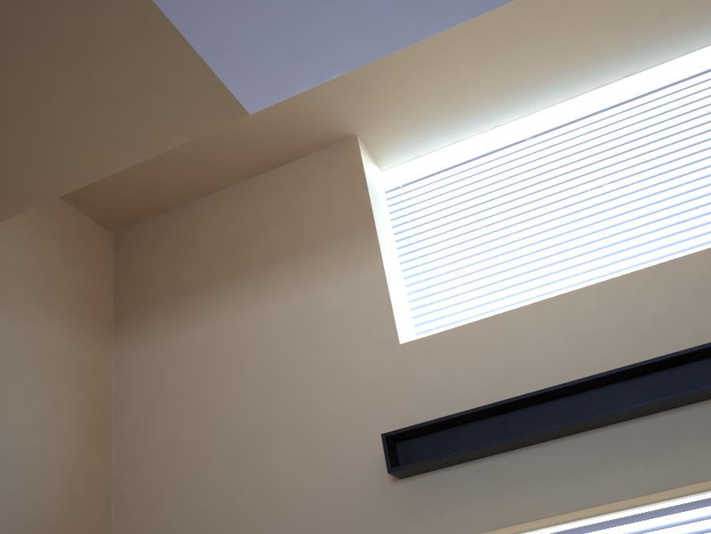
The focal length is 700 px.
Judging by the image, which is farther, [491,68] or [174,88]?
[491,68]

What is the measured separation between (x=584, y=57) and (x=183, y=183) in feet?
9.49

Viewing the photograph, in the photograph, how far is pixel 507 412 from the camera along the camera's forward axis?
368cm

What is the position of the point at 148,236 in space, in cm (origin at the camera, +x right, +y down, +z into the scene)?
(-157, -23, 533)

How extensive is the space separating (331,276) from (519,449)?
64.6 inches

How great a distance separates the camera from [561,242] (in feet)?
14.4

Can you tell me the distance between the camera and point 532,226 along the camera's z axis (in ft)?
14.8

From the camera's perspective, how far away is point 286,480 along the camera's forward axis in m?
4.05

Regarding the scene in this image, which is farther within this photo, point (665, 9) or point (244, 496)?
point (665, 9)

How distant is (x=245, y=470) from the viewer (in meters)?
4.18

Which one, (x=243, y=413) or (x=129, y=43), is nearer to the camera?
(x=129, y=43)

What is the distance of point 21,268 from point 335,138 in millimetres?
2219

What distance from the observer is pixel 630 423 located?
3.45 metres

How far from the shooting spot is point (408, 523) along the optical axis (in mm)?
3670

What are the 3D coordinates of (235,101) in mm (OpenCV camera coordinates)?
(-496, -683, 2919)

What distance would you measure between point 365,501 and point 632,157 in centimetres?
270

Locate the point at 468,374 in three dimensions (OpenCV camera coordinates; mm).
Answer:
(637, 606, 3890)

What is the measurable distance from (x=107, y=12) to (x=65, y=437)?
2.80 meters

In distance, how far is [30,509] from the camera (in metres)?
3.84

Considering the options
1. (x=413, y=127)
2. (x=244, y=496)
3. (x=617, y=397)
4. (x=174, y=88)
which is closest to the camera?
(x=174, y=88)

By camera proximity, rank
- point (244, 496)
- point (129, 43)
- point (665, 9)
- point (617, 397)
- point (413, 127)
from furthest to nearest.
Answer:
point (413, 127), point (665, 9), point (244, 496), point (617, 397), point (129, 43)

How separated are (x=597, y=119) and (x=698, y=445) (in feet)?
7.50

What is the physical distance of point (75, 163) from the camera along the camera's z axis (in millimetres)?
3088
